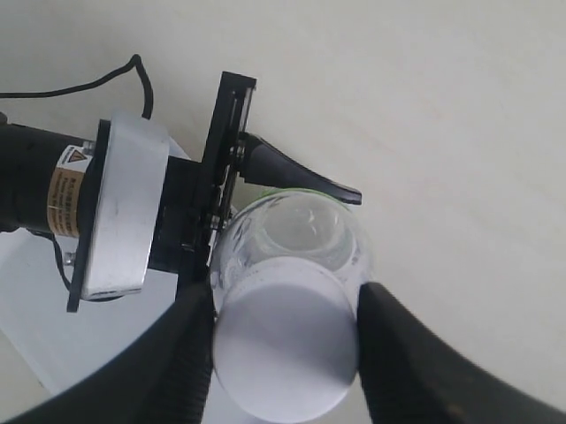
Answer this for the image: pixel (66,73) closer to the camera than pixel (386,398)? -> No
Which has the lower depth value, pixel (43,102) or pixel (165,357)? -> Pixel (165,357)
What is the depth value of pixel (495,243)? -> 34.5cm
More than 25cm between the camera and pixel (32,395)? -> Yes
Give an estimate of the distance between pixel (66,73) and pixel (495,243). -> 38.1cm
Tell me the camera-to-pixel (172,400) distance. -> 8.0cm
